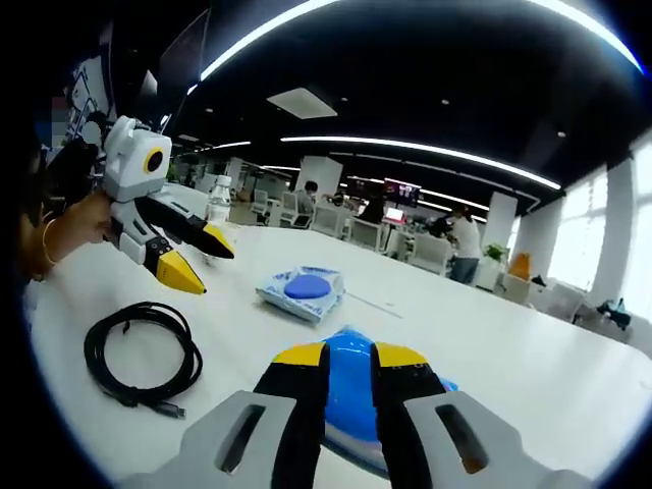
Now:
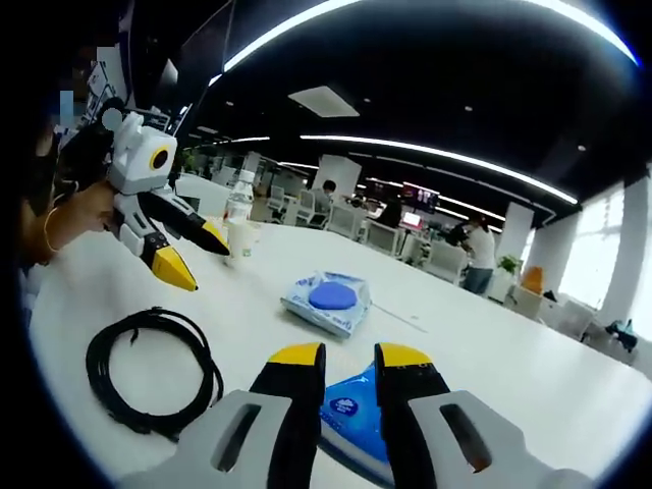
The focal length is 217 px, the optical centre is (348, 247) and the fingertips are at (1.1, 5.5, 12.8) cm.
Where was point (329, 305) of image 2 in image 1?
[303, 294]
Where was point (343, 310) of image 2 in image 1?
[316, 298]
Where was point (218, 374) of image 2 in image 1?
[198, 353]
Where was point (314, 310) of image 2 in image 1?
[287, 298]
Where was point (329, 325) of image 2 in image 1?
[301, 311]
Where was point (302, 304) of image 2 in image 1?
[276, 293]
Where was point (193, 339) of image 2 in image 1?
[177, 326]
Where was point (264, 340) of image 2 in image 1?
[241, 327]
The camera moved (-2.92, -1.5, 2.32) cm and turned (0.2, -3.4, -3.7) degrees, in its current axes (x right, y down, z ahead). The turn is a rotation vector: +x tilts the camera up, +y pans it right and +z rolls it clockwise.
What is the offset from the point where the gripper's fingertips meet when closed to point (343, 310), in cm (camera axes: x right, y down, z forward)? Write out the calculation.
In image 1: (316, 298)
Lens distortion: too large to triangulate
Depth by eye ≈ 33.4 cm
Right of the camera ≈ -0.7 cm
Down from the camera ≈ 9.9 cm
From the fingertips = (right, down, depth) − fingertips = (-0.7, 9.9, 33.4) − (1.1, 5.5, 12.8) = (-1.8, 4.4, 20.6) cm
Would closing now pinch that exact spot? no
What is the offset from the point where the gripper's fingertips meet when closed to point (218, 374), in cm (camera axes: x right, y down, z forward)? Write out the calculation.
In image 1: (198, 353)
Lens distortion: too large to triangulate
Depth by eye ≈ 13.7 cm
Right of the camera ≈ -11.2 cm
Down from the camera ≈ 10.9 cm
From the fingertips = (right, down, depth) − fingertips = (-11.2, 10.9, 13.7) − (1.1, 5.5, 12.8) = (-12.3, 5.4, 0.9) cm
Would closing now pinch that exact spot? no
